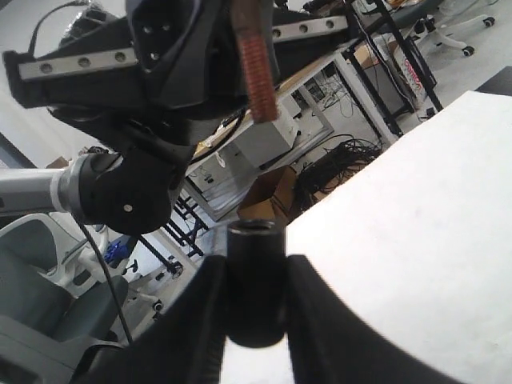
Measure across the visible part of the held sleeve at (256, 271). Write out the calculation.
Physical size ≈ 3.4 cm
Edges: (256, 219), (256, 347)
Size in pixels = 347 - 219 = 128 px
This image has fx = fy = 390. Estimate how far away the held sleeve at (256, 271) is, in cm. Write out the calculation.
Depth = focal length · physical size / size in pixels = 390 · 3.4 / 128 = 10.4 cm
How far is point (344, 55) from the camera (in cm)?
196.1
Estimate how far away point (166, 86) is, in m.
0.158
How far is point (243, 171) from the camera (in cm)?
345.7
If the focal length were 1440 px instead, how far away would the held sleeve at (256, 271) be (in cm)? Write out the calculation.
Depth = focal length · physical size / size in pixels = 1440 · 3.4 / 128 = 38.2 cm
